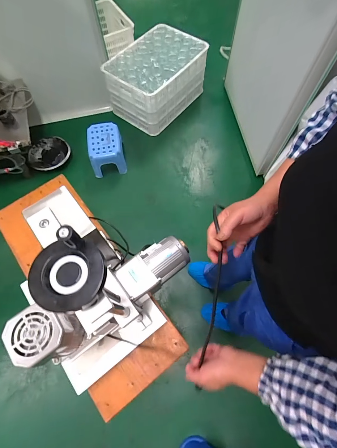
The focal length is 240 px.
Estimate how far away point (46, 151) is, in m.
1.503
